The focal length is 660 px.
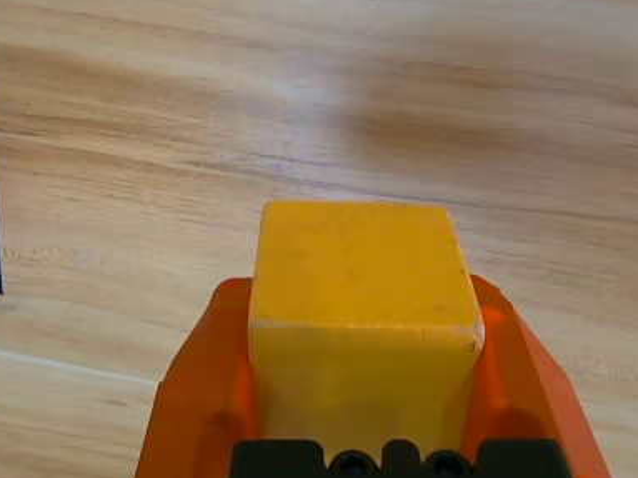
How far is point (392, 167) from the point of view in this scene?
0.700 feet

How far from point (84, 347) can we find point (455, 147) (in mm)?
167

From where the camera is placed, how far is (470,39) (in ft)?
0.64

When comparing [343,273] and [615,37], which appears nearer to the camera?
[343,273]

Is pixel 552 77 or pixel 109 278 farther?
pixel 109 278

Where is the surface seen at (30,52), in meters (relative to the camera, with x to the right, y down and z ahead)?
(-0.096, -0.062, 0.219)

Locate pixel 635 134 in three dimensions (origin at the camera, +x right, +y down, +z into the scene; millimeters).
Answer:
(96, -32, 197)

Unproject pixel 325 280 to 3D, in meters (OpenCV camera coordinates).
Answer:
(0.001, 0.008, 0.121)

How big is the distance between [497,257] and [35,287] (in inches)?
6.92

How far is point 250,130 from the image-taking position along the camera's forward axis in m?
0.22

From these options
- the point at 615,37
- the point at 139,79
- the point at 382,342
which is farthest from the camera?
the point at 139,79

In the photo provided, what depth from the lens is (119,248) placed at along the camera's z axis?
243mm

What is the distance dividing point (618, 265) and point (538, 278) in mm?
26

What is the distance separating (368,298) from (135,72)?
0.446ft

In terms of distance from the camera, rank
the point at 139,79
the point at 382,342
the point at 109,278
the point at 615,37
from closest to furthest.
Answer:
the point at 382,342 → the point at 615,37 → the point at 139,79 → the point at 109,278

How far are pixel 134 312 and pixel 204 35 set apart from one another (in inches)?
4.30

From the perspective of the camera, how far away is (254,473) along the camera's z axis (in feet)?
0.26

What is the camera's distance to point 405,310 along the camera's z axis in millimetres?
116

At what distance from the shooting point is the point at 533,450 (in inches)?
3.20

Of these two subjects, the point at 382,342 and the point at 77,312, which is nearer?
the point at 382,342

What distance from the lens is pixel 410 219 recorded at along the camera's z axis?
136 mm

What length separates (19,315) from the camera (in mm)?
263

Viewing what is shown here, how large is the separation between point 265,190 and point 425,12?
0.08m
